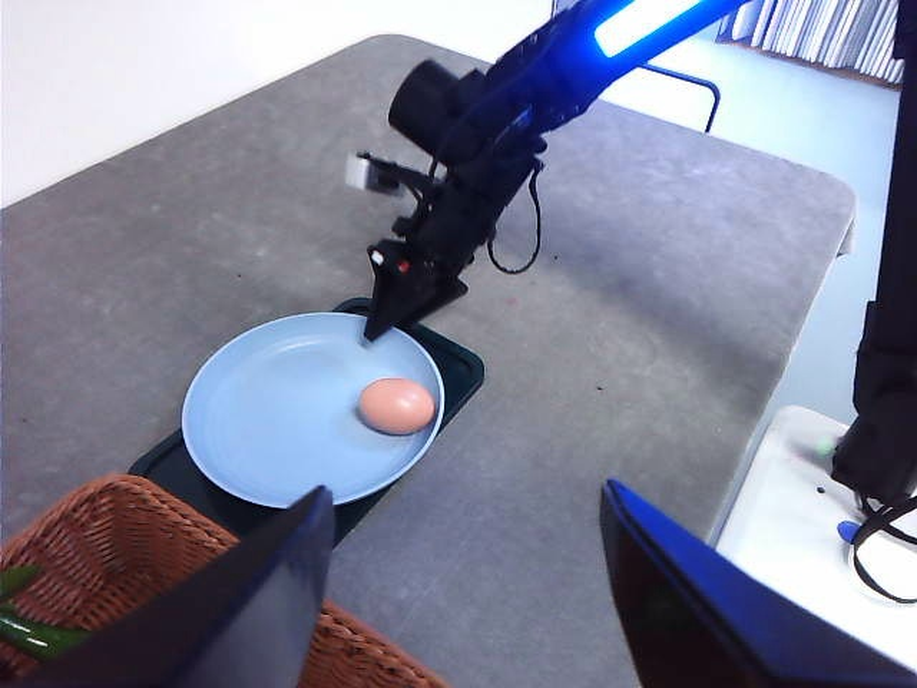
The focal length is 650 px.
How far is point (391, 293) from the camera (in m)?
0.55
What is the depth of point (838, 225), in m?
0.81
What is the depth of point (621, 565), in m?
0.11
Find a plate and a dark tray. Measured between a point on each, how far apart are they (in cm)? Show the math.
Plate: pixel (272, 426), depth ≈ 52.9 cm
Dark tray: pixel (166, 465), depth ≈ 50.3 cm
Difference in the image plane ≈ 7.7 cm
Depth difference = 52.9 − 50.3 = 2.6 cm
Straight-line distance = √(difference in the image plane² + depth difference²) = √(7.7² + 2.6²) = 8.1 cm
